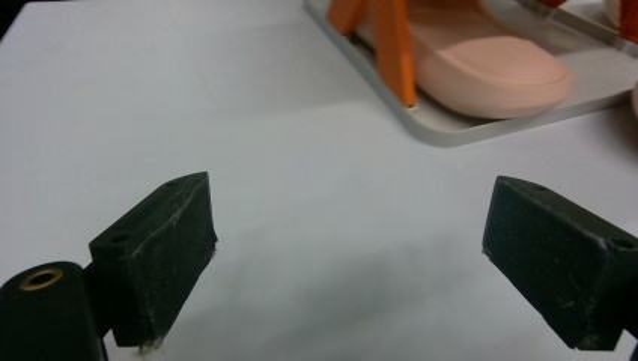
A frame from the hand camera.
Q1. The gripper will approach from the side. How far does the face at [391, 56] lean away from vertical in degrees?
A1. 1°

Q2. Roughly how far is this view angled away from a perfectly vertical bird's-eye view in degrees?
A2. 42°

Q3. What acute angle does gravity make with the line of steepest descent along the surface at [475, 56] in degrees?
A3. 82°

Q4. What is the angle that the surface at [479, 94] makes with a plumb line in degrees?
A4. 21°

